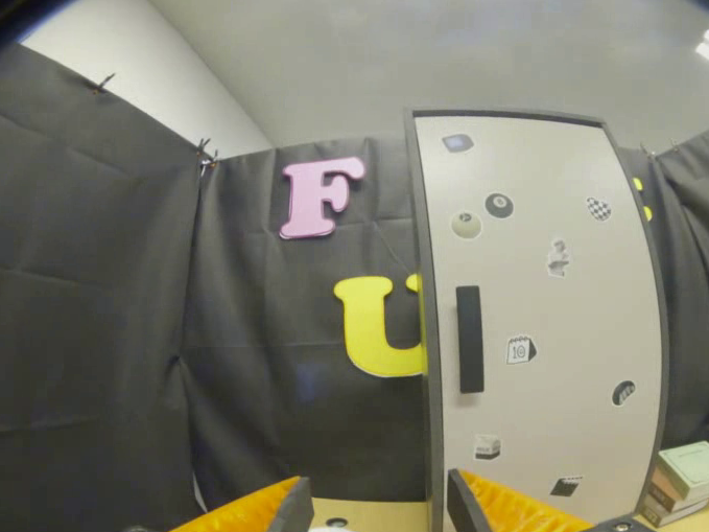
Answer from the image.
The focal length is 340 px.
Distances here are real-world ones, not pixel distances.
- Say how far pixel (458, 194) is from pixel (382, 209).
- 46.9 cm
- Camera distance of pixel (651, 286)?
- 35.8 cm
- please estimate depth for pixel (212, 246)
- 89.0 cm
